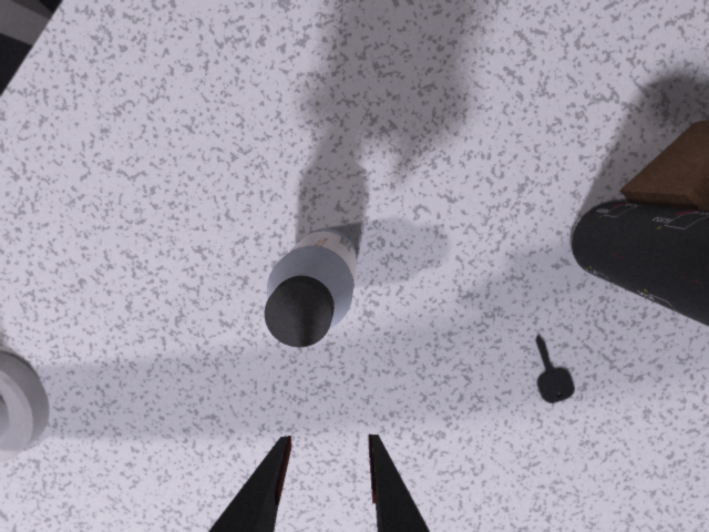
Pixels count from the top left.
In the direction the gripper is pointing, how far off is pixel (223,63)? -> 15.7 centimeters
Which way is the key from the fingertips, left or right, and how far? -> Right 16.0 centimeters
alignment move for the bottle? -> Left 0.9 centimeters, up 5.0 centimeters
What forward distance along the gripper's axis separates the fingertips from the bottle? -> 3.4 centimeters
